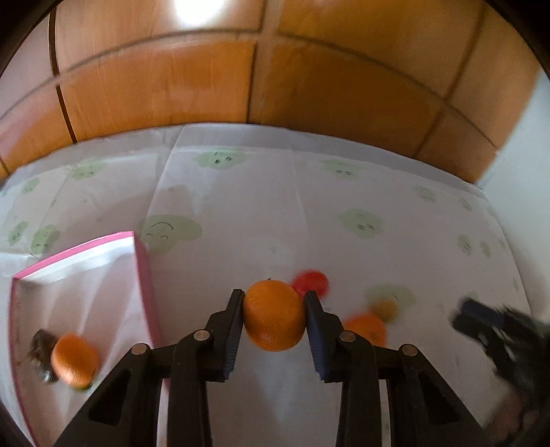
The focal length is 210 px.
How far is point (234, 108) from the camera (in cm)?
30.1
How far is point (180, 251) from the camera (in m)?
0.18
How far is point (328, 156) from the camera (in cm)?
29.9
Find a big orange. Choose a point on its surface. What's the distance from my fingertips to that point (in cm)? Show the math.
Where the fingertips would meet: pixel (273, 294), depth ≈ 13.1 cm
Big orange: pixel (274, 314), depth ≈ 9.8 cm
Ahead = object depth - fingertip depth = 9.8 - 13.1 = -3.3 cm
Right of the fingertips ≈ 0.0 cm
Down from the fingertips ≈ 0.1 cm
Distance = √(ahead² + right² + down²) = √((-3.3)² + 0.0² + 0.1²) = 3.3 cm
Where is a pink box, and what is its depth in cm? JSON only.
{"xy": [109, 294], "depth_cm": 13.8}
